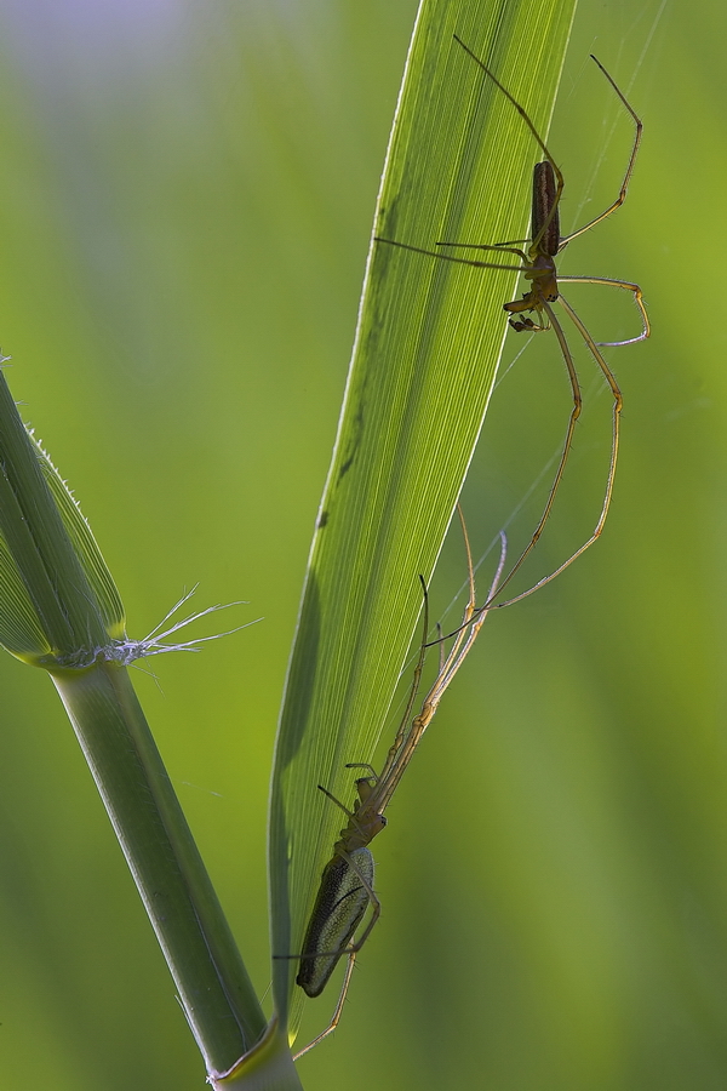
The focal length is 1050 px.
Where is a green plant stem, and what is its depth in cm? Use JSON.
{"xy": [165, 863], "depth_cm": 6.6}
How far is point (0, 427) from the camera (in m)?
0.063
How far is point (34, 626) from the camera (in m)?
0.065
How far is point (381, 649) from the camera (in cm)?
7.7
